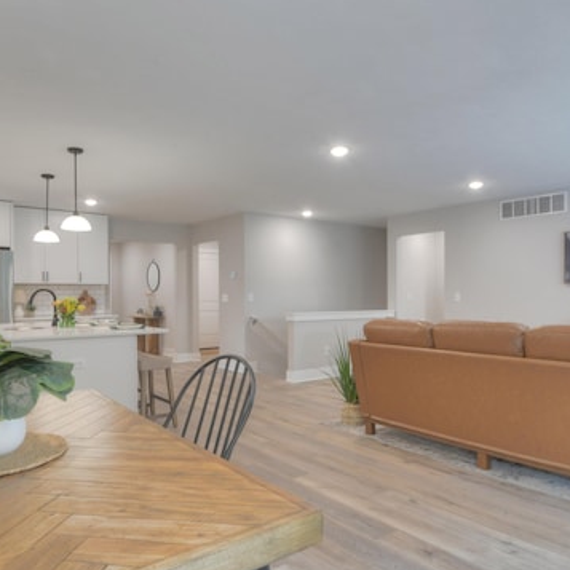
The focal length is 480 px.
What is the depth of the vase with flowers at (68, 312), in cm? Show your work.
Opposite edges: (53, 307), (84, 307)
Real span: about 27.1 cm
Span in pixels = 84 - 53 = 31 px
Depth = focal length * real span / span in pixels = 480 * 27.1 / 31 = 419.6 cm
